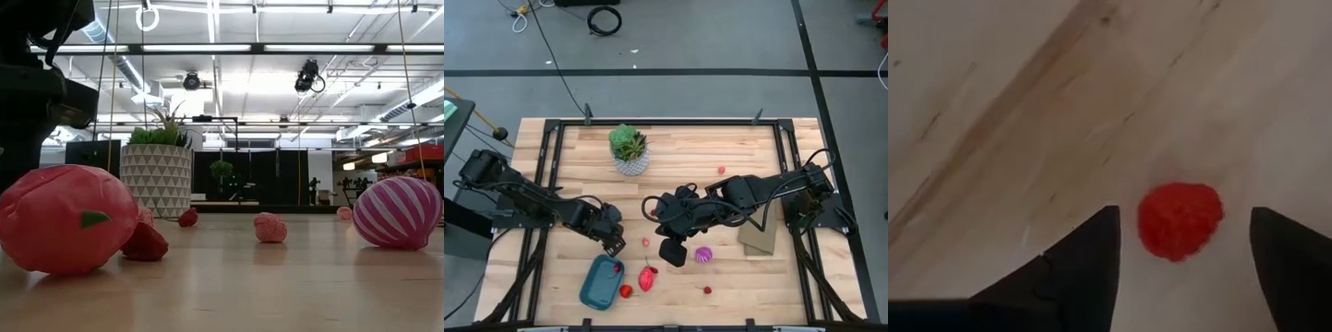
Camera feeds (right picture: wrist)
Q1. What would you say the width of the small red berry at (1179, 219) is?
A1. 24 millimetres.

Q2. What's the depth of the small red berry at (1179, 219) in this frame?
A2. 112 millimetres.

